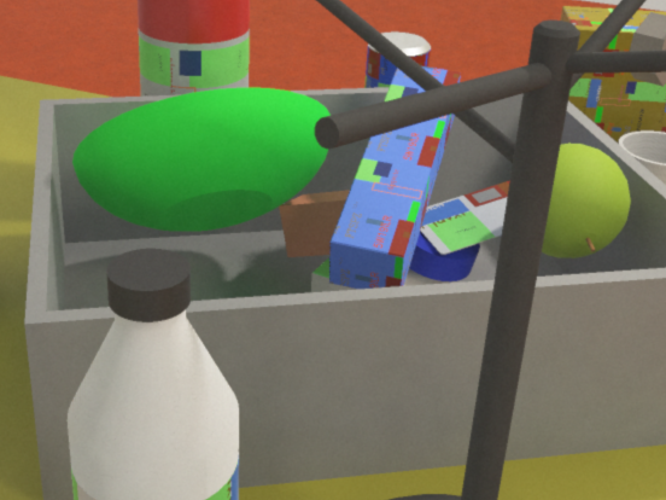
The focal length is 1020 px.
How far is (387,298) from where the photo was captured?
0.531 metres

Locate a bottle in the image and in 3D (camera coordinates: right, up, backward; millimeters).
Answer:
(153, 414), at (-65, -59, -364)

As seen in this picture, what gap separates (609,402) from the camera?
60.2 cm

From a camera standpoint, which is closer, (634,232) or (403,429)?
(403,429)

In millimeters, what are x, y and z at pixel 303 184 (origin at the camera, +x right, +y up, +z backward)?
(-20, 45, -692)

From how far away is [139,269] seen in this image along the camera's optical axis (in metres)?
0.361

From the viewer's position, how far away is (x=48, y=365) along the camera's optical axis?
50.4 centimetres

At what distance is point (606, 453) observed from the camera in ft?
2.031

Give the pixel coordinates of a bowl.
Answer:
(203, 157)

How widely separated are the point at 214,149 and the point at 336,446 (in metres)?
0.191

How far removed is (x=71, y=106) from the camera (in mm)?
740

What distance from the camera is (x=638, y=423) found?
2.021ft

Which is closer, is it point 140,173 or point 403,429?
point 403,429

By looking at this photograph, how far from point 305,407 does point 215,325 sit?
7.6 centimetres

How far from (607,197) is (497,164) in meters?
0.220

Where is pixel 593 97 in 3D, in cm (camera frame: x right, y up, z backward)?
(20.6, 12.1, -81.8)

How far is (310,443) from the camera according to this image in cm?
56.8

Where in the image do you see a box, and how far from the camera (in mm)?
(390, 197), 637 mm

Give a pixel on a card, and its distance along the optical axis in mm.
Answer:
(466, 219), 710 mm

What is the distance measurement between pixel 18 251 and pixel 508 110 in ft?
1.329
